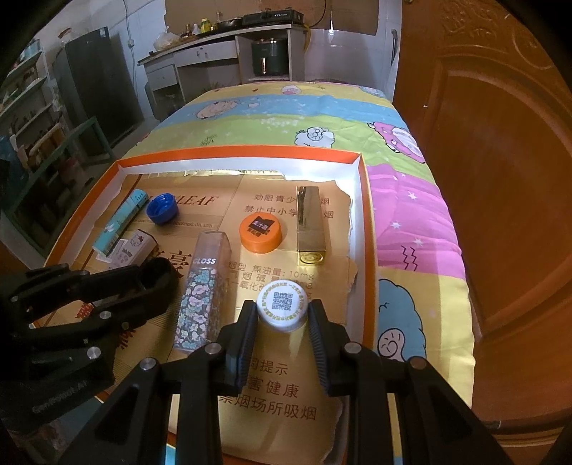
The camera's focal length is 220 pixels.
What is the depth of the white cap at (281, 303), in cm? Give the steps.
Physical span ≈ 3.0 cm
Edge pixels: (279, 331), (284, 279)
Apparent span = sqrt((284 - 279)^2 + (331 - 279)^2) = 52 px
Distance from the camera = focal length * physical span / apparent span = 220 * 3.0 / 52 = 12.7 cm
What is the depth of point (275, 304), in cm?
11.8
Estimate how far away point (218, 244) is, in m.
0.137
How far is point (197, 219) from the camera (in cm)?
17.8
